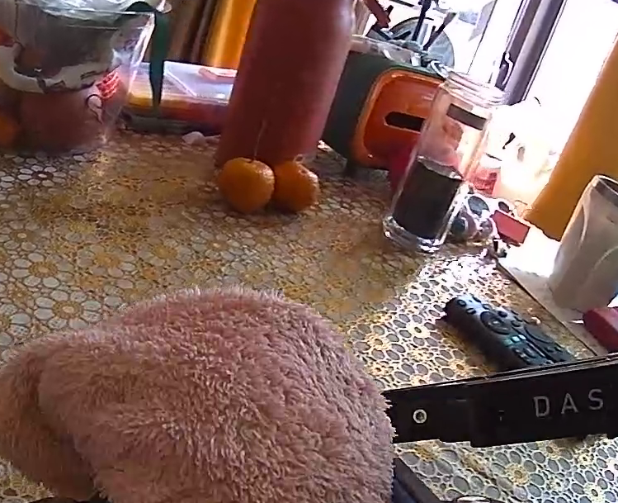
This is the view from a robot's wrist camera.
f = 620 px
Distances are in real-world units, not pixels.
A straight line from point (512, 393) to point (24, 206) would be 38.3 cm long.
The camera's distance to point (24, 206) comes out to 44.5 cm.
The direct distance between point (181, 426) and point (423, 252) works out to 52.2 cm.
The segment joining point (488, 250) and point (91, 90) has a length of 44.9 cm.
